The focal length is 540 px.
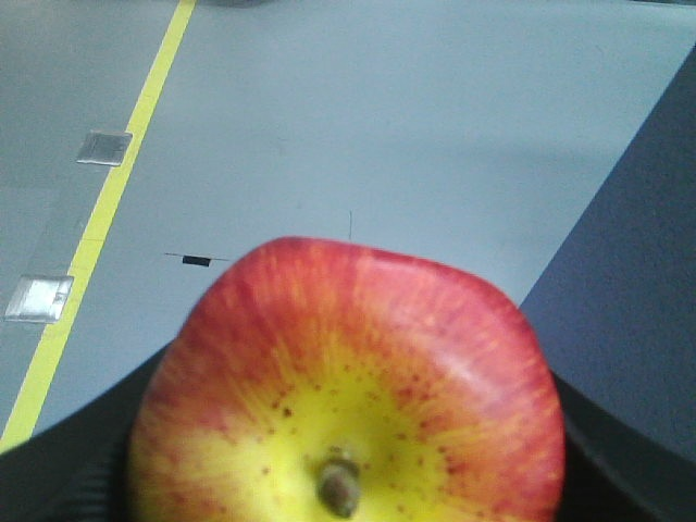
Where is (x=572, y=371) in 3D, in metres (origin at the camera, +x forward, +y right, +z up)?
(0.842, 0.353, -0.199)

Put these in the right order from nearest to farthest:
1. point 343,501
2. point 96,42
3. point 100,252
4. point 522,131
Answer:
point 343,501 < point 100,252 < point 522,131 < point 96,42

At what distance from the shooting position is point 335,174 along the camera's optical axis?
1394 mm

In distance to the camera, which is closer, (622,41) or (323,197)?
(323,197)

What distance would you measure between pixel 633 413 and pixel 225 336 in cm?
68.8

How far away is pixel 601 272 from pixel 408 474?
76.1 cm

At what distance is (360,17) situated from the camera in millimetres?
1756

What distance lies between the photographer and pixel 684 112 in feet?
1.914

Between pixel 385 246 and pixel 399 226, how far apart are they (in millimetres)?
63

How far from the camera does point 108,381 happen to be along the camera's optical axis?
3.546ft

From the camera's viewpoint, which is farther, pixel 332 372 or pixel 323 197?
pixel 323 197

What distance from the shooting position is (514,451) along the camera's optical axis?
0.278 feet

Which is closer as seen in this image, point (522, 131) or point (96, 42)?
point (522, 131)

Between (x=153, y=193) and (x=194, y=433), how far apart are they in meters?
1.357

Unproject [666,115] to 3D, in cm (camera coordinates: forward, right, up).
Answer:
(62.0, 36.7, 14.8)

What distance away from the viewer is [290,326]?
0.088 meters

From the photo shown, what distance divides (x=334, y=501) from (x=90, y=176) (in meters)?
1.463

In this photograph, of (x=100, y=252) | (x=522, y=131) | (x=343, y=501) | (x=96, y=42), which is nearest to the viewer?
(x=343, y=501)

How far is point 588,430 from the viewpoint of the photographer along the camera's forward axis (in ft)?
0.302

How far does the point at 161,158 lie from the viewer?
4.637 ft

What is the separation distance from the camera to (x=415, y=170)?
1.409 m

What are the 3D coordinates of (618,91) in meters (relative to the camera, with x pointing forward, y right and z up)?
(1.588, 0.799, 0.449)
